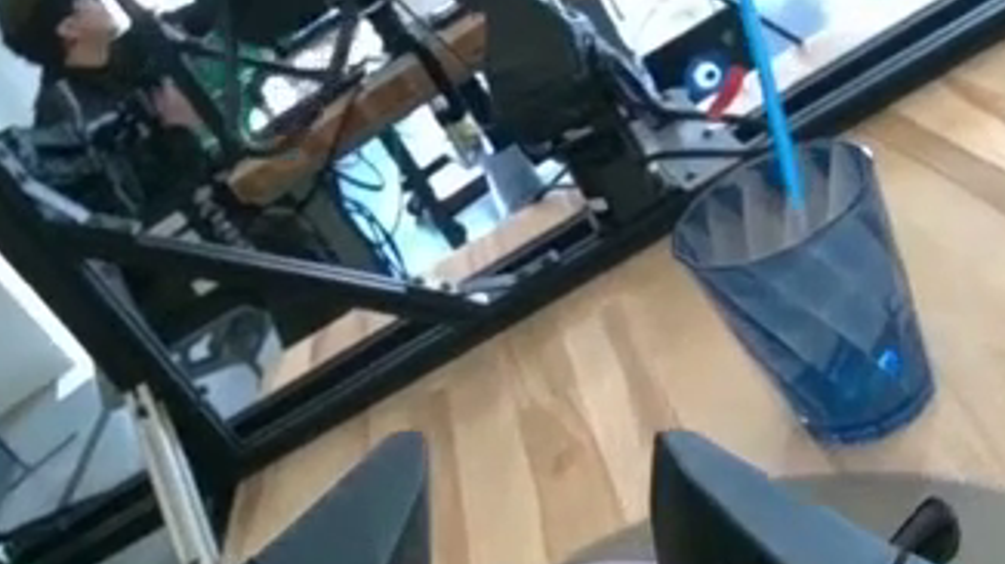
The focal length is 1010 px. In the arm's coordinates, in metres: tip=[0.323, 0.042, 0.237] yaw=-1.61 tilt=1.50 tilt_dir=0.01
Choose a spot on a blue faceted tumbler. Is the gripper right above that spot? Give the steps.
Blue faceted tumbler: pixel (796, 269)
Spot straight below the gripper: below the image
Offset right in the image: about 0.046 m
Offset up in the image: about 0.272 m
Image right, in the arm's axes = (cos(yaw), sin(yaw)) = (cos(-1.61), sin(-1.61)) = (-0.039, -0.999)
Image up, in the arm's axes = (-sin(yaw), cos(yaw)) = (0.999, -0.039)
Move = offset right * image right + offset up * image up = 0.046 * (-0.039, -0.999) + 0.272 * (0.999, -0.039) = (0.270, -0.057) m
Target = tip + move = (0.323, 0.042) + (0.270, -0.057) = (0.593, -0.015) m
Distance to move = sqrt(0.270^2 + (-0.057)^2) = 0.276 m
Lined up (within 0.02 m)? 0.276 >= 0.02, so no
